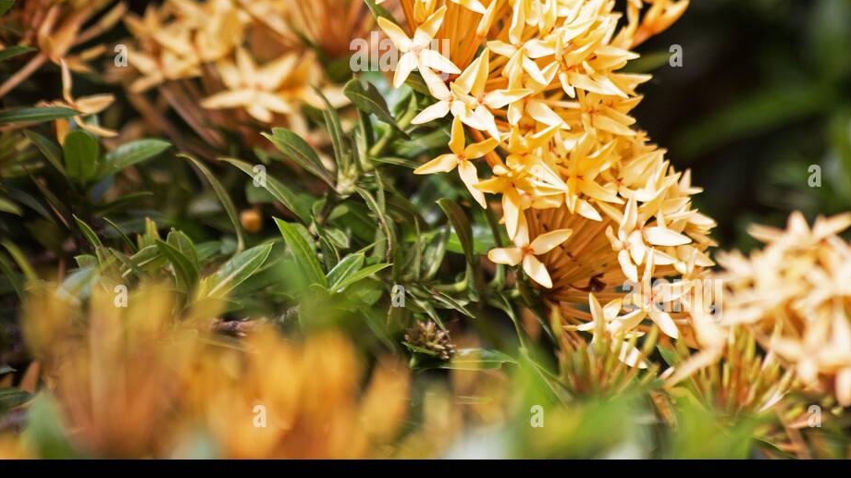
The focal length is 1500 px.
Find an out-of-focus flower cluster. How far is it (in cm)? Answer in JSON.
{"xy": [206, 385], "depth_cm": 35.8}
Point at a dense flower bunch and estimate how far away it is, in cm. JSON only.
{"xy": [551, 14], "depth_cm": 40.9}
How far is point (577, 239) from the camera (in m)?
0.430
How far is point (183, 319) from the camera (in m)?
0.406
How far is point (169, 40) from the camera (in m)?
0.491
